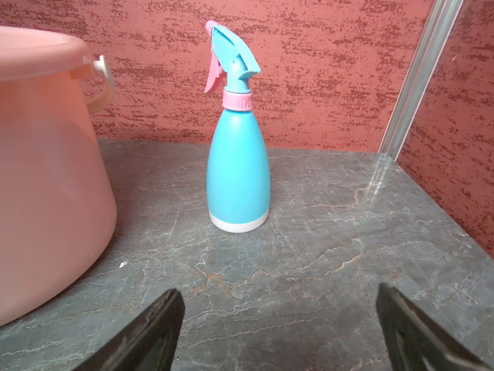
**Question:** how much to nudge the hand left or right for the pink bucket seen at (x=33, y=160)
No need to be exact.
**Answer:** Left: 16 cm.

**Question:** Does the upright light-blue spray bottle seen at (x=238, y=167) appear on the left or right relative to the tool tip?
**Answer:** Left.

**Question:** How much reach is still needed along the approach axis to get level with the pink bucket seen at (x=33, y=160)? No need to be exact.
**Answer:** 6 cm.

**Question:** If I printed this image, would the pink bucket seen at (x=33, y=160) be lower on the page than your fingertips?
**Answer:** No.

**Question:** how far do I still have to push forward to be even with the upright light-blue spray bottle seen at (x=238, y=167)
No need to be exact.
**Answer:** 14 cm.

